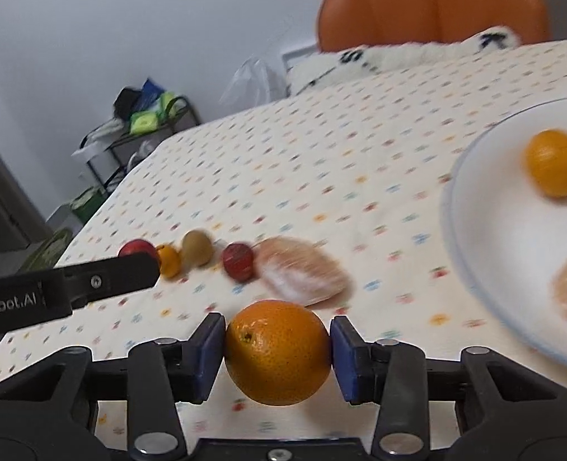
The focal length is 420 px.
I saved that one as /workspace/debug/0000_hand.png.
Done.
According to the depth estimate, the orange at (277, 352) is 12 cm from the camera.
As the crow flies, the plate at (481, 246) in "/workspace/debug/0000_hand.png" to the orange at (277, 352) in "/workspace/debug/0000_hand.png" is 12 cm.
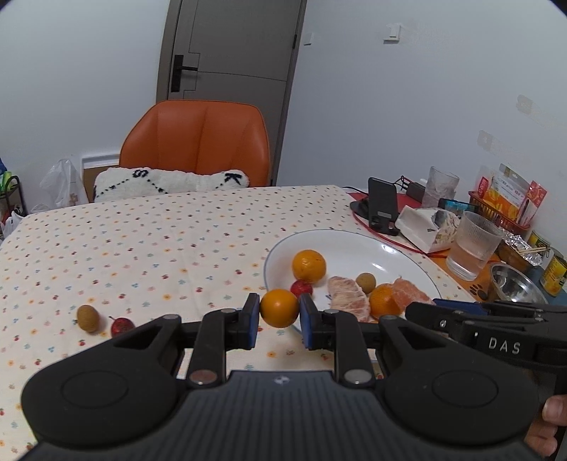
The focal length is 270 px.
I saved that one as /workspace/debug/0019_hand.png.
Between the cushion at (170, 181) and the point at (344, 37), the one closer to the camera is the cushion at (170, 181).
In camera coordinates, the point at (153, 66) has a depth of 116 cm.
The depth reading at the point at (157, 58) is 115 cm.
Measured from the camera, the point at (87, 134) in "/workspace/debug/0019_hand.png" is 118 cm away.
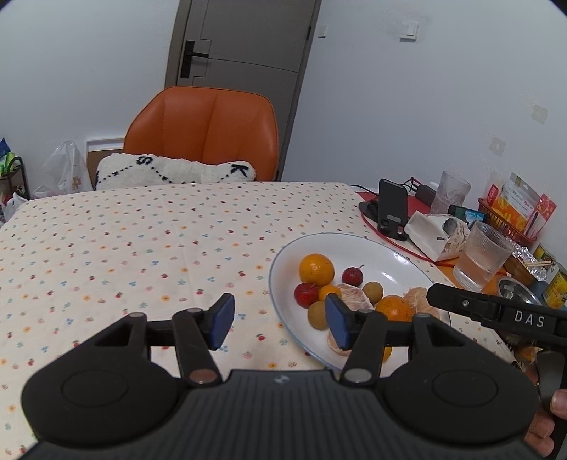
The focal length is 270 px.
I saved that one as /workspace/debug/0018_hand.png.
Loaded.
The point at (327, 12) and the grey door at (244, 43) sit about 58 cm from each other.
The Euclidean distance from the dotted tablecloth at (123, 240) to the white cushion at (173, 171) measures 41 cm.
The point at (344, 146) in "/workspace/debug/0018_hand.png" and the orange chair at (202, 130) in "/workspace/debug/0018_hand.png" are 82 cm apart.
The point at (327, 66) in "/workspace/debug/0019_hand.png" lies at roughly 126 cm from the camera.
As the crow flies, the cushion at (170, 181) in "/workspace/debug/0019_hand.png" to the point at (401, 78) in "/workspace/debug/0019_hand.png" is 97 cm.
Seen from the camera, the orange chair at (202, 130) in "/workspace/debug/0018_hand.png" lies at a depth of 73 cm.
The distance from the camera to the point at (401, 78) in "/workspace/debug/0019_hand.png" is 87 cm.
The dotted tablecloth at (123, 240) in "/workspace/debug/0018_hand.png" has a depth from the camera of 30 cm.
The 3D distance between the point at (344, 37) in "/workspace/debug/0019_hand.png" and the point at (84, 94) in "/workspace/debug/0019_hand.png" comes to 149 cm.
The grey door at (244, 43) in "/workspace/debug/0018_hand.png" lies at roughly 127 cm from the camera.
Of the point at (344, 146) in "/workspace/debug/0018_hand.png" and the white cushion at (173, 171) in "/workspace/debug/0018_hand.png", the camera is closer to the white cushion at (173, 171) in "/workspace/debug/0018_hand.png".
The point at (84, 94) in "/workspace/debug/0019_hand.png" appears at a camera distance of 104 cm.
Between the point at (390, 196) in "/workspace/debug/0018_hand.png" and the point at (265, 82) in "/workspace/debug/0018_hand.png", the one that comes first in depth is the point at (390, 196) in "/workspace/debug/0018_hand.png".
